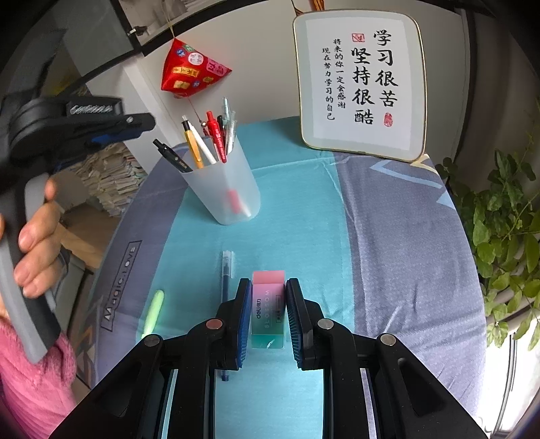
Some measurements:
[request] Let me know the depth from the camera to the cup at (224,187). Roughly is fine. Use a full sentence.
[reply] The cup at (224,187) has a depth from the camera of 0.22 metres.
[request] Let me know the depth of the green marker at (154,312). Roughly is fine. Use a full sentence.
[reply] The green marker at (154,312) has a depth from the camera of 0.21 metres.
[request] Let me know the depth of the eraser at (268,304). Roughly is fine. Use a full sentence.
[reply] The eraser at (268,304) has a depth from the camera of 0.12 metres.
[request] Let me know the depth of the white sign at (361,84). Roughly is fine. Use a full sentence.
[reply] The white sign at (361,84) has a depth from the camera of 0.22 metres.
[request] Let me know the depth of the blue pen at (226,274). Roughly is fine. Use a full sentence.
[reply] The blue pen at (226,274) has a depth from the camera of 0.23 metres.
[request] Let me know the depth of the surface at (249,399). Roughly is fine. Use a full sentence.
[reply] The surface at (249,399) has a depth from the camera of 0.14 metres.
